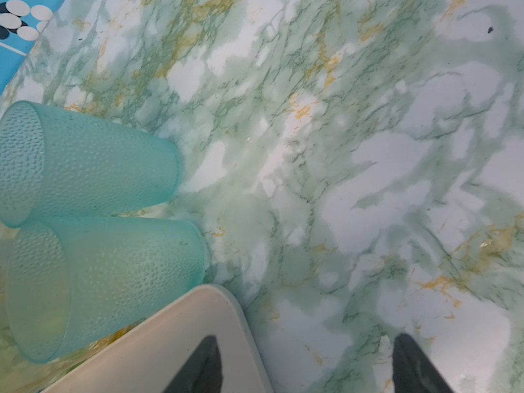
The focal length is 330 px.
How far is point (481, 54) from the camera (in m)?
0.195
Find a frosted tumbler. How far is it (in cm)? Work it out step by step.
Position in the image: (94, 272)
Opposite edges: (77, 217), (126, 326)
Size in the image = sqrt((126 - 77)^2 + (326 - 217)^2) = 120 px
Actual size: about 7.4 cm
Depth = focal length * actual size / size in the image = 330 * 7.4 / 120 = 20.4 cm
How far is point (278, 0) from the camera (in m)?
0.266
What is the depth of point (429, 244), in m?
0.202
